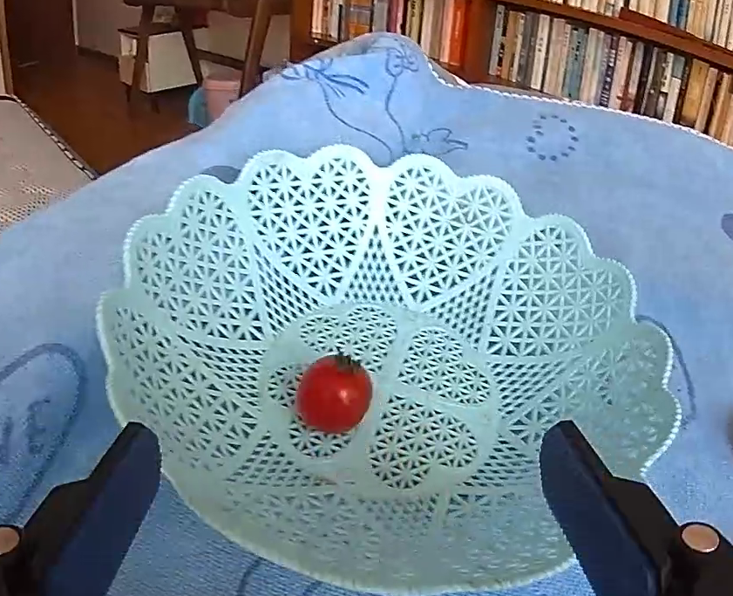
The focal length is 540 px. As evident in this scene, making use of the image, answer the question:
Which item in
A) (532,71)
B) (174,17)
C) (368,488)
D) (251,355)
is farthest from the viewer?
(174,17)

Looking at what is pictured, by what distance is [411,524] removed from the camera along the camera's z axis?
0.17 metres

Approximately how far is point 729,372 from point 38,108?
11.742 feet

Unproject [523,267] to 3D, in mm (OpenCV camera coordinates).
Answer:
(77, -15, 257)

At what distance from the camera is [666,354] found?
0.19 m

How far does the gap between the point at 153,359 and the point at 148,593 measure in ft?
0.27

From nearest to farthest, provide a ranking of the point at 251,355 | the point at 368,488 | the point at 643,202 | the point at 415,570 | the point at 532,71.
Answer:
1. the point at 415,570
2. the point at 368,488
3. the point at 251,355
4. the point at 643,202
5. the point at 532,71

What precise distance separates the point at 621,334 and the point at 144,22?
9.803 feet

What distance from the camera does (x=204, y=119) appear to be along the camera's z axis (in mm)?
2464

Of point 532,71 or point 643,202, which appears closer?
point 643,202

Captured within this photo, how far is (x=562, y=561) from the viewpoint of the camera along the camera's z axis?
121mm

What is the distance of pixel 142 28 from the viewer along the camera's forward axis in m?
2.47

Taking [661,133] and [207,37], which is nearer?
[661,133]

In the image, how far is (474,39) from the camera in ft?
4.46

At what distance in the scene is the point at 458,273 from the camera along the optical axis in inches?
10.53

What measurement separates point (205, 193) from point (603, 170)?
34.4cm

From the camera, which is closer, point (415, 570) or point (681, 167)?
point (415, 570)

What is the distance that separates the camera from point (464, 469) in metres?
0.20

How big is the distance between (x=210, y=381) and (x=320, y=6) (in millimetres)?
1917

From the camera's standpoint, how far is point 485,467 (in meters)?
0.20

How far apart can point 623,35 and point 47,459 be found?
138.2cm

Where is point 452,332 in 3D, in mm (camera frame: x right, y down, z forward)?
(42, 17, 256)

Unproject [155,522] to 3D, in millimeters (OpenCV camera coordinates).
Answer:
(-71, 77, 162)
